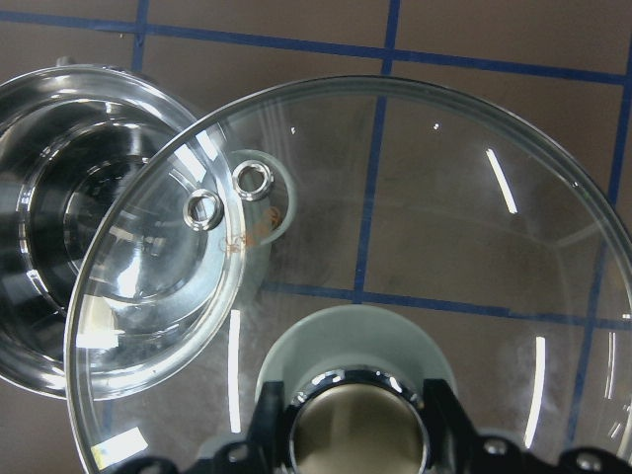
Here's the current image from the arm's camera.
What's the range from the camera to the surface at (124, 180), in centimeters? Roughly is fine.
42
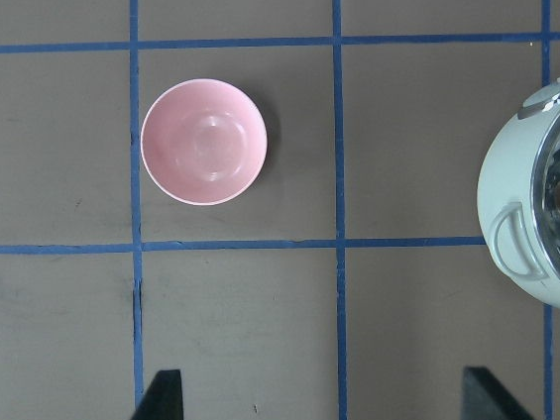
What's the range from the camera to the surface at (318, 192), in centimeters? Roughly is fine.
54
